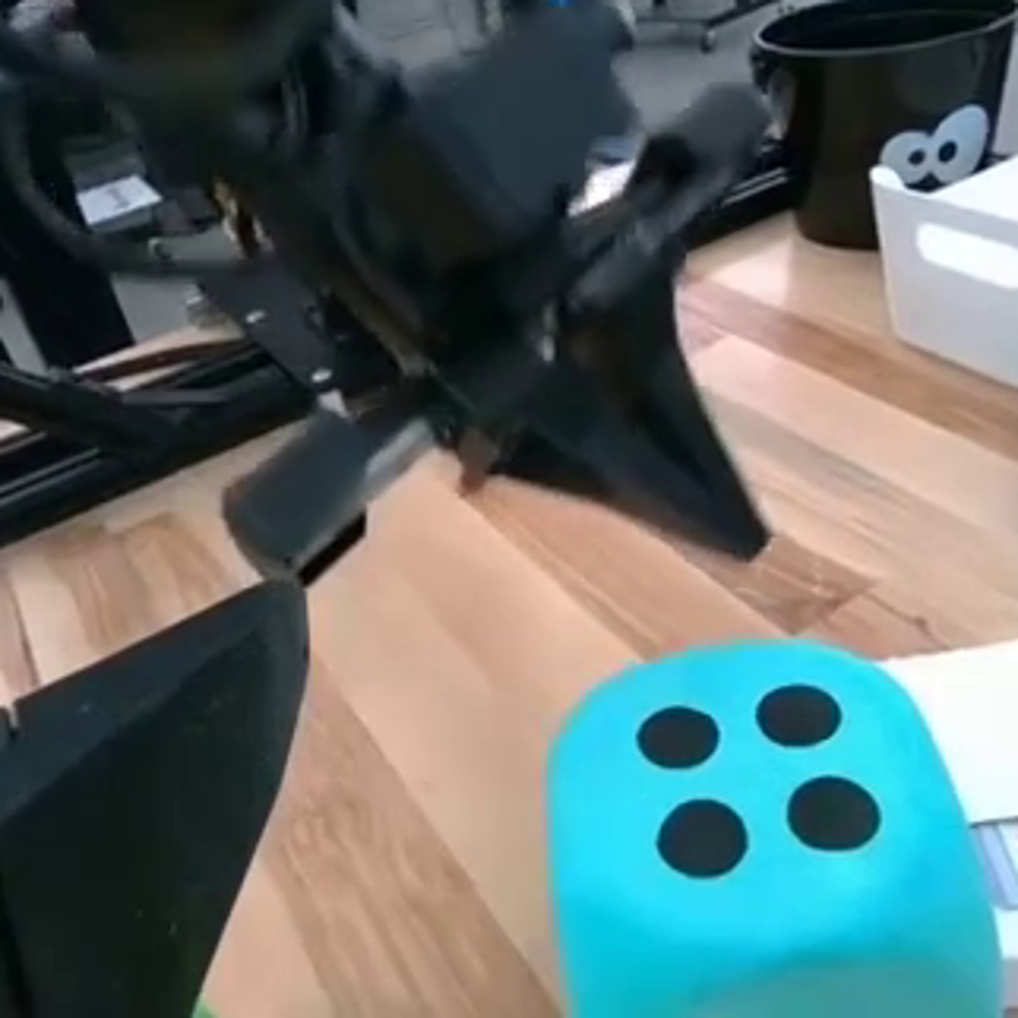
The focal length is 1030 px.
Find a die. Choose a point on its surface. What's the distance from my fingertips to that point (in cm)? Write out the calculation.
Where the fingertips would meet: pixel (684, 627), depth ≈ 10.9 cm
Die: pixel (763, 848), depth ≈ 19.0 cm
Forward = object depth - fingertip depth = 19.0 - 10.9 = 8.1 cm
Right of the fingertips ≈ 2.3 cm
Down from the fingertips ≈ 5.5 cm
Distance = sqrt(forward^2 + right^2 + down^2) = sqrt(8.1^2 + 2.3^2 + 5.5^2) = 10.1 cm
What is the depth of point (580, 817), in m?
0.201
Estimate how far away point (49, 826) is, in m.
0.064
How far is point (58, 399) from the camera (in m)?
0.464
